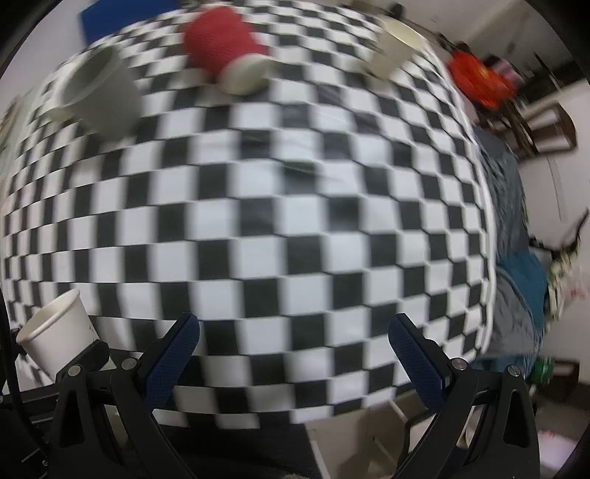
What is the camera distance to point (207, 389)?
20.6 cm

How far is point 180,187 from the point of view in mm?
209

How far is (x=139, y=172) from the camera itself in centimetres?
20.1

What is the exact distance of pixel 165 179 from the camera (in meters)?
0.206

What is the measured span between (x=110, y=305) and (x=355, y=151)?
1.099 feet

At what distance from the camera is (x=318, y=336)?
0.744 feet

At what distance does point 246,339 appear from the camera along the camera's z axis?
0.215 metres

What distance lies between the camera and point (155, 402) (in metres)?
0.059

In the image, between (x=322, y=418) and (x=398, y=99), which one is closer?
(x=322, y=418)

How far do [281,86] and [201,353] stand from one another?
322 millimetres

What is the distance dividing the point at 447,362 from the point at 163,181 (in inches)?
10.62

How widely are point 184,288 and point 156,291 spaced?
3.3 centimetres

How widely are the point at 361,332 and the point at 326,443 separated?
1277mm

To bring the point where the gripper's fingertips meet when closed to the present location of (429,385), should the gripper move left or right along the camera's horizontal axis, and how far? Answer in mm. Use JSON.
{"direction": "right", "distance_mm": 51}

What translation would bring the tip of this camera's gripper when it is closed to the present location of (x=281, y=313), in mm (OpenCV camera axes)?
(-13, 27, 92)

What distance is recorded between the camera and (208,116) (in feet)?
0.704

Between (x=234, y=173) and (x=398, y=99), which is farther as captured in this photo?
(x=398, y=99)

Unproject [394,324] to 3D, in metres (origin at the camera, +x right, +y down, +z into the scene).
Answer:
(0.052, 0.038, 0.103)

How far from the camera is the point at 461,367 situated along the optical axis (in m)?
0.060

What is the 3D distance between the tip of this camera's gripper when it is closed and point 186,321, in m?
0.061

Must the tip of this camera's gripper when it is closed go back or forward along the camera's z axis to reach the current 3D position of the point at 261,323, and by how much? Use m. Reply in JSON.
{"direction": "forward", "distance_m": 0.089}

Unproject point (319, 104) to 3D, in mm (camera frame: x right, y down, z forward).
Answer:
(33, -179, 235)

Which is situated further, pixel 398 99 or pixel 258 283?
pixel 398 99

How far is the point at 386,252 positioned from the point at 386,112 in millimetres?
191

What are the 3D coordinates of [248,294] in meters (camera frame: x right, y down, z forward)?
(-0.044, 0.044, 0.217)
